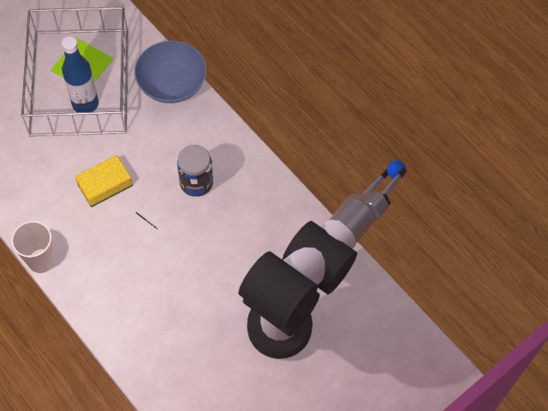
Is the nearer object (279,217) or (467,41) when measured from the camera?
(279,217)

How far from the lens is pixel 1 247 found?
10.367 ft

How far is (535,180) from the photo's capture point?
3.290 metres

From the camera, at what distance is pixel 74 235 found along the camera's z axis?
7.309ft

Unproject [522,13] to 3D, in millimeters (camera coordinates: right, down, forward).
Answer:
(834, -645, 3570)

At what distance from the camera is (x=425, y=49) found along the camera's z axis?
3499 mm

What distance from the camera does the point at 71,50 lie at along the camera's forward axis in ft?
7.109

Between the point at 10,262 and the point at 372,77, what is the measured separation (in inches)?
50.28

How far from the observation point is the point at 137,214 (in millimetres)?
2250

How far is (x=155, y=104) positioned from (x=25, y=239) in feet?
1.439

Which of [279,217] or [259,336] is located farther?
[279,217]

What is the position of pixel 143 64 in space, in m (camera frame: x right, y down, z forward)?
(-0.292, -0.315, 2.379)

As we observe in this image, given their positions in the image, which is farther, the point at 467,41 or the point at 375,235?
the point at 467,41

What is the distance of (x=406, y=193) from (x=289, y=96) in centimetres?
49.5

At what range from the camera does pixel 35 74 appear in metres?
2.404

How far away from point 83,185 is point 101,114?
0.157 meters

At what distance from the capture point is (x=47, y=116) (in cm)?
225.6
